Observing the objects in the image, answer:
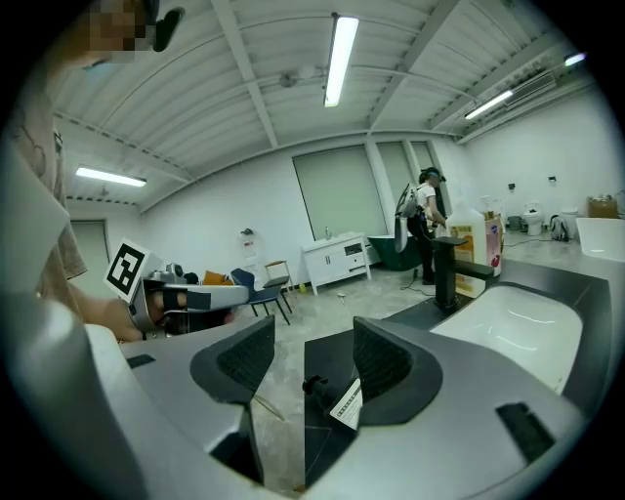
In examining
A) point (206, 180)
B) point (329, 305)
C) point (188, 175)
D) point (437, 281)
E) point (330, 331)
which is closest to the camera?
point (437, 281)

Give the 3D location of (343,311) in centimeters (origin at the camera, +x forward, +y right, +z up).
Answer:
(171.8, 38.3, -79.5)

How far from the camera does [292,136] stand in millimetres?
2383

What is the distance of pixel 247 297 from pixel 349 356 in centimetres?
25.7

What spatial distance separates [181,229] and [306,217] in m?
2.809

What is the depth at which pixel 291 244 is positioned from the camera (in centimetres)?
274.4

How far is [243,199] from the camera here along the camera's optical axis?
2648 mm

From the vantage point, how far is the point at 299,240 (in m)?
2.747

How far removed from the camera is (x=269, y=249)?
8.952 feet

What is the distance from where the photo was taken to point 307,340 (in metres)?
1.350

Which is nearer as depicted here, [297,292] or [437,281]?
[437,281]

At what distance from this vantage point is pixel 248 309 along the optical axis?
7.801 feet

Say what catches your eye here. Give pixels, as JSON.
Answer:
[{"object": "bottle", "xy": [332, 394]}]

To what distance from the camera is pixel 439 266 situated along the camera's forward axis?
1.010 feet

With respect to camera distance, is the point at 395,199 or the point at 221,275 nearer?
the point at 221,275

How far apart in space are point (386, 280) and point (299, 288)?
157.1 cm

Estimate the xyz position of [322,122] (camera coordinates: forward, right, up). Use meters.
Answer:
(2.239, 0.192, 2.295)

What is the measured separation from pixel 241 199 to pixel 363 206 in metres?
2.437
